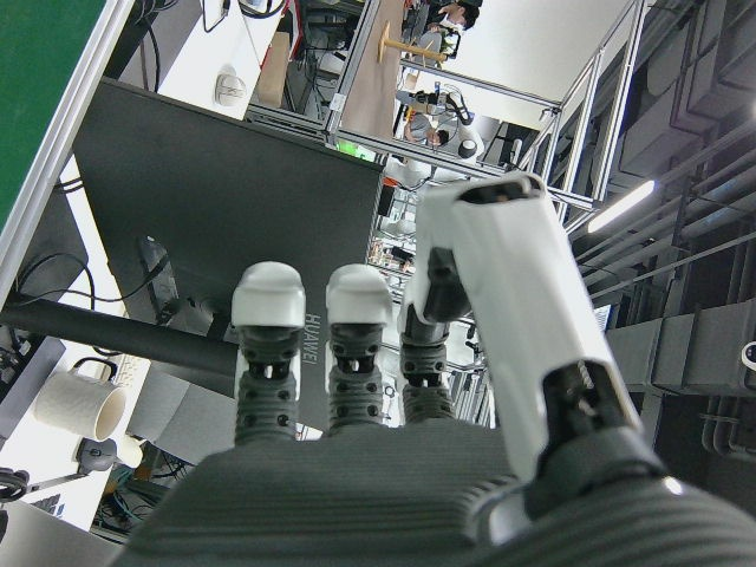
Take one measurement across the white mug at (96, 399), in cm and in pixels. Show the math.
Real span ~ 12.6 cm
Endpoints: (47, 381), (124, 409)
Span in pixels = sqrt((124 - 47)**2 + (409 - 381)**2) = 82 px
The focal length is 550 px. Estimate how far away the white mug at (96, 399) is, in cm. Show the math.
Distance = focal length * real span / span in pixels = 550 * 12.6 / 82 = 84.5 cm
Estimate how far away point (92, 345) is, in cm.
61.7
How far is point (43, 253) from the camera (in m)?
0.68
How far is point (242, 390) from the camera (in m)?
0.19
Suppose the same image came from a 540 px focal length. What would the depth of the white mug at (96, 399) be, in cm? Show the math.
Distance = focal length * real span / span in pixels = 540 * 12.6 / 82 = 83.0 cm
